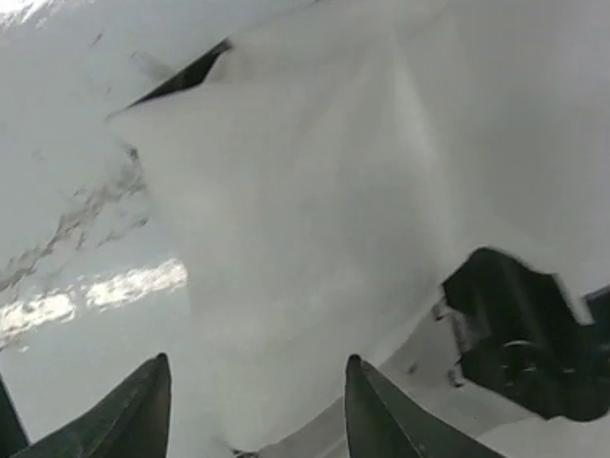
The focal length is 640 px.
Query: I want to know how far the point at (301,319) is from the camera. Use centimeters. Answer in a sentence.
Result: The estimated depth of the point at (301,319) from the camera is 20.9 centimetres.
Query: is the point at (199,410) closer than 50 centimetres to the camera
Yes or no?
Result: yes
Query: How far away does the point at (500,4) sit from the point where this was shot? Use centimeters. Answer in a sentence.
Result: The point at (500,4) has a depth from the camera of 17.7 centimetres.
Query: Estimate the distance that separates the point at (350,73) and the point at (256,55). Use centimeters. Answer in a sentence.
Result: The Euclidean distance from the point at (350,73) to the point at (256,55) measures 3.7 centimetres.
Query: What's nearer the camera in this picture, the point at (164,23) or the point at (479,83)? Answer in a sentence.
Result: Of the point at (164,23) and the point at (479,83), the shallower in depth is the point at (479,83).
Query: What depth would a depth sensor at the camera report for the point at (350,73)? Use centimeters. Answer in a sentence.
Result: The distance from the camera to the point at (350,73) is 19.7 centimetres.
Query: Next, the distance between the point at (199,410) and the point at (479,83). Use centimeters. Answer in a sentence.
Result: Measured point to point, the point at (199,410) and the point at (479,83) are 15.9 centimetres apart.
